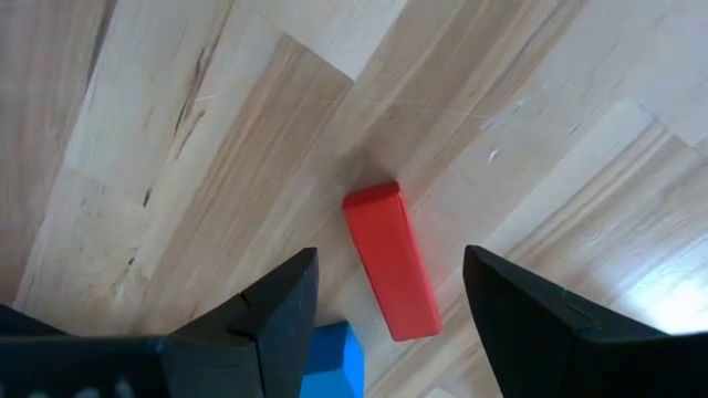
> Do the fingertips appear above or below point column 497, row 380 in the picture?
above
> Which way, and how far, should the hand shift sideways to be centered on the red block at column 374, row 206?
5 millimeters to the left
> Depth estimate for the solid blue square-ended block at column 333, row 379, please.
167 millimeters
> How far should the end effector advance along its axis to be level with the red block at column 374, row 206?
39 millimeters
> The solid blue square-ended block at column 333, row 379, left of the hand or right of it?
left
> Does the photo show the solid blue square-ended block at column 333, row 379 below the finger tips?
yes
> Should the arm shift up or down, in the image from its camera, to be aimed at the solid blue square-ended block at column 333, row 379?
down
